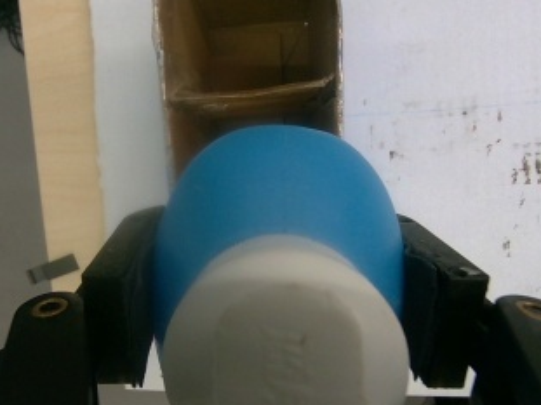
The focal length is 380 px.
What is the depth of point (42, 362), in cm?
5.5
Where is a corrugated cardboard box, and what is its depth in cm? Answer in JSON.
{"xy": [249, 53], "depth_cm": 36.1}
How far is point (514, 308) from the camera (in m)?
0.07
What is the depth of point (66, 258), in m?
0.43
